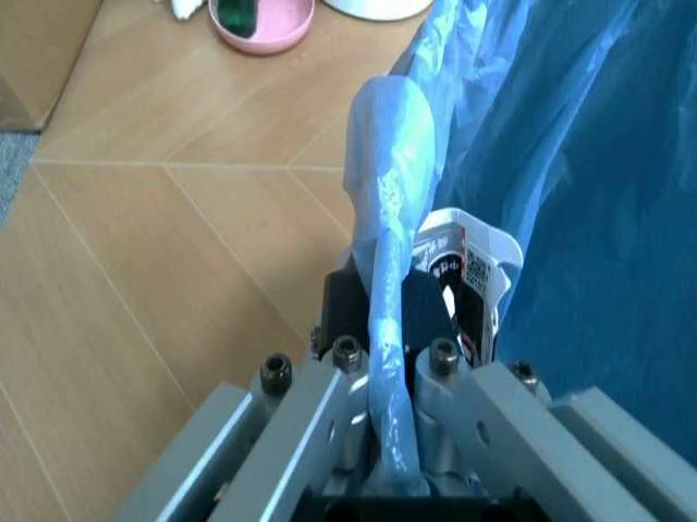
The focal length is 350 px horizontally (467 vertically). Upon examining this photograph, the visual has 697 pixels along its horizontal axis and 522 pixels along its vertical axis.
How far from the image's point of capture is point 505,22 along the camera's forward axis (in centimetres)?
16.3

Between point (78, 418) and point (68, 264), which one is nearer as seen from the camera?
point (78, 418)

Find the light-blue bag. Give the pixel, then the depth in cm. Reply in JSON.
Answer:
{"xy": [390, 327], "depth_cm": 9.5}

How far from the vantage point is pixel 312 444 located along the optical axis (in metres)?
0.072

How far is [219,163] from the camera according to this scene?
0.573 metres

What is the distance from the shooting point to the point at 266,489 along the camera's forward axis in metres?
0.062

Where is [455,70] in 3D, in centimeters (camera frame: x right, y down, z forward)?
(4.8, -6.3, 15.3)

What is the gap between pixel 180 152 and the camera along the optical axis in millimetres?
574

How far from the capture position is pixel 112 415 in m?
0.415

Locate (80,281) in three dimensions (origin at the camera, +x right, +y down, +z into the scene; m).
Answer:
(-0.364, 0.020, 0.475)

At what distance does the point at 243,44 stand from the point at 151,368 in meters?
0.472

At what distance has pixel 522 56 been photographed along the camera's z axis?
173mm

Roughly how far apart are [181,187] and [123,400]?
9.79 inches

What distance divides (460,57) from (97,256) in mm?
528

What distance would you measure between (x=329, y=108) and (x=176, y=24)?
0.343m

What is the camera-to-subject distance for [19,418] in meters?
0.404

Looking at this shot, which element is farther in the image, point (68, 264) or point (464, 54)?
point (68, 264)

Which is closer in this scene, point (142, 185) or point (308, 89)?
point (142, 185)
